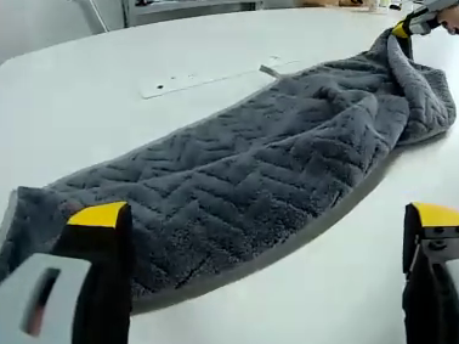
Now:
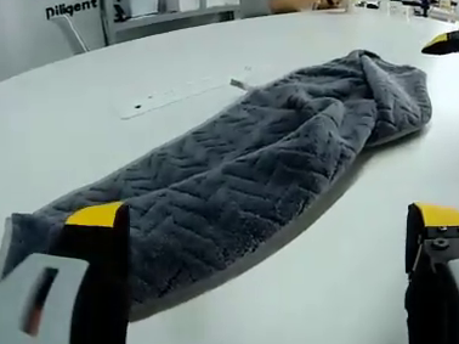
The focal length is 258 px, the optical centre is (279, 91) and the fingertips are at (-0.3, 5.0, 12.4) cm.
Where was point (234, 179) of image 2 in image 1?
[267, 165]
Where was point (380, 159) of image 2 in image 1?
[410, 158]
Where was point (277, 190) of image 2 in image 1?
[312, 179]
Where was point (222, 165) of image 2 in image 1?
[253, 150]
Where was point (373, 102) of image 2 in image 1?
[405, 100]
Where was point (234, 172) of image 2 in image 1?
[266, 158]
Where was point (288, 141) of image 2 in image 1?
[324, 130]
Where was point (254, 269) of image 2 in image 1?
[281, 262]
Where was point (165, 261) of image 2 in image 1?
[188, 250]
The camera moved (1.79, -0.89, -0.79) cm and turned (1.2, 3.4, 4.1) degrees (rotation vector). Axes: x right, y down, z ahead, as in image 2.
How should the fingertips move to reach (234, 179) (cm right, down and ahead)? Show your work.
In image 1: (267, 165)
Lens distortion: too large to triangulate
Depth by eye ~ 17.8 cm
Right of the camera ~ -3.2 cm
Down from the camera ~ 6.4 cm
Offset = (right, down, depth) - fingertips = (-3.2, 6.4, 17.8) - (-0.3, 5.0, 12.4) = (-2.9, 1.4, 5.4) cm
Would the fingertips close on that exact spot? no
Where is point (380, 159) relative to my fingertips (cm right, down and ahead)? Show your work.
In image 1: (410, 158)
Lens distortion: too large to triangulate
Depth by eye ~ 24.9 cm
Right of the camera ~ 10.7 cm
Down from the camera ~ 7.2 cm
Offset = (right, down, depth) - fingertips = (10.7, 7.2, 24.9) - (-0.3, 5.0, 12.4) = (11.0, 2.2, 12.5) cm
Would the fingertips close on that exact spot? no
